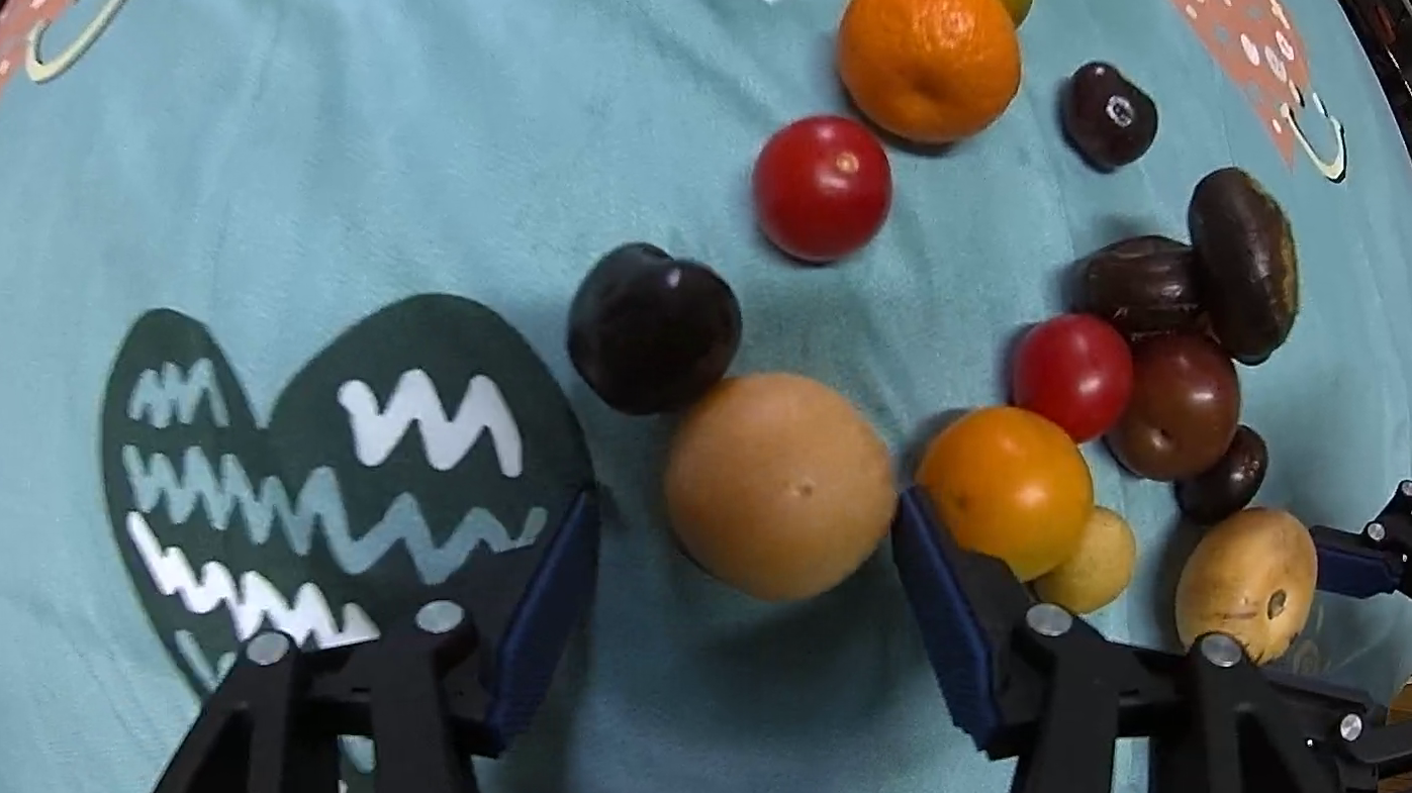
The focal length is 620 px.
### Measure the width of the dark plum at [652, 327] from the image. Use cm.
3.2 cm

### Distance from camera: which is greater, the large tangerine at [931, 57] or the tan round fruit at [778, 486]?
The large tangerine

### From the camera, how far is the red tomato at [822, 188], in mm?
119 mm

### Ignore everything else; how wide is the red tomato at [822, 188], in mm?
29 mm

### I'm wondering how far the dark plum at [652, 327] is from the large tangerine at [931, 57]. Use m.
0.085 m

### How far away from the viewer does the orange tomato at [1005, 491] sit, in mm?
108 mm

